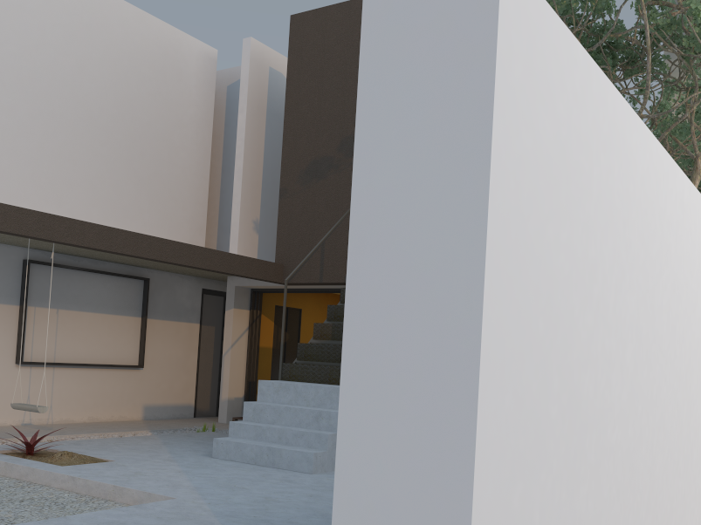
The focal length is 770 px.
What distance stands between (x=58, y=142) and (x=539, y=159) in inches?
337

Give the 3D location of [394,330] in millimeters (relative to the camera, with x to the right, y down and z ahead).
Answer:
(137, 215, 2407)

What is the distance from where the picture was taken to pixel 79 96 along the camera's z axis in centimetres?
1022

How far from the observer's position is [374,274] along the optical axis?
248 centimetres

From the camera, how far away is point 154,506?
4.69 m

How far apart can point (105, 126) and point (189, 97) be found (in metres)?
1.75

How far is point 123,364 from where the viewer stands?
10.6 metres

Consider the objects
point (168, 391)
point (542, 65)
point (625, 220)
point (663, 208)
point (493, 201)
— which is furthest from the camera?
point (168, 391)

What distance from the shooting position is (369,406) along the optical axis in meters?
2.42

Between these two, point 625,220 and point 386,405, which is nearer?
point 386,405

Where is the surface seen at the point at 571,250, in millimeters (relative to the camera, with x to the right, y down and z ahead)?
(835, -42, 2946)

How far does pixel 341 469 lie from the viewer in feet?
8.00

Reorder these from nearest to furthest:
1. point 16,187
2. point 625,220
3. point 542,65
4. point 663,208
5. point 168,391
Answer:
point 542,65
point 625,220
point 663,208
point 16,187
point 168,391

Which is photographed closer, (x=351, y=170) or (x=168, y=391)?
(x=351, y=170)

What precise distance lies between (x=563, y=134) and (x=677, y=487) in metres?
2.93

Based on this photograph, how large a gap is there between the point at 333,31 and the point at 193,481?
6920mm

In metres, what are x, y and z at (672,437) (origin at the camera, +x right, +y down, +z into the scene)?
(1.94, 1.05, 4.59)

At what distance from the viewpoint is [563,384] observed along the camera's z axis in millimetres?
2871

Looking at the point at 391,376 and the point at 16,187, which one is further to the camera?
the point at 16,187

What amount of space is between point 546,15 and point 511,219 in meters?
0.77

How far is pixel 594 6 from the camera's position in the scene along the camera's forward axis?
7.22m

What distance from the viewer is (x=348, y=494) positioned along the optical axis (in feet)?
7.91

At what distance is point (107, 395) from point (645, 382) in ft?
26.7
